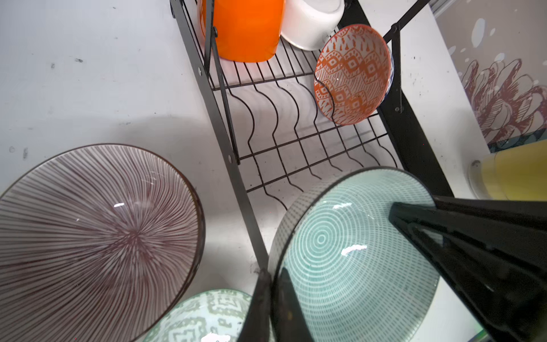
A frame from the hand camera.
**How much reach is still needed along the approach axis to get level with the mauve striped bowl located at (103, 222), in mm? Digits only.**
58

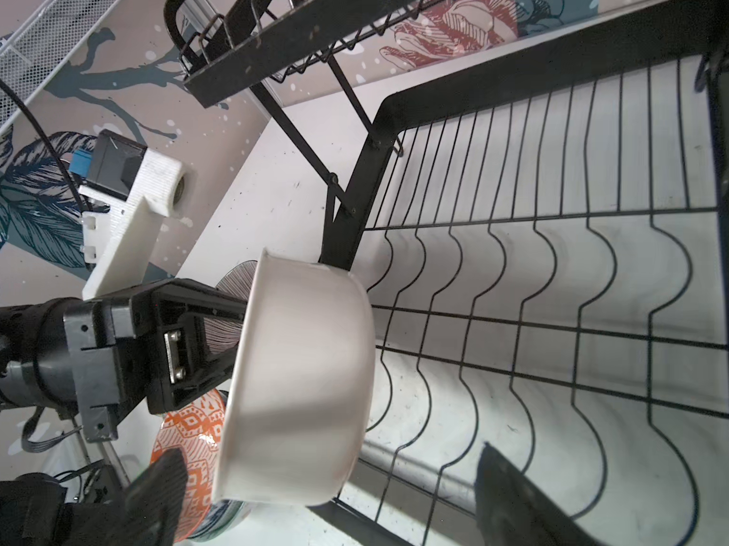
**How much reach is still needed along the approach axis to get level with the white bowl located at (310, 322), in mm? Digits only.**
40

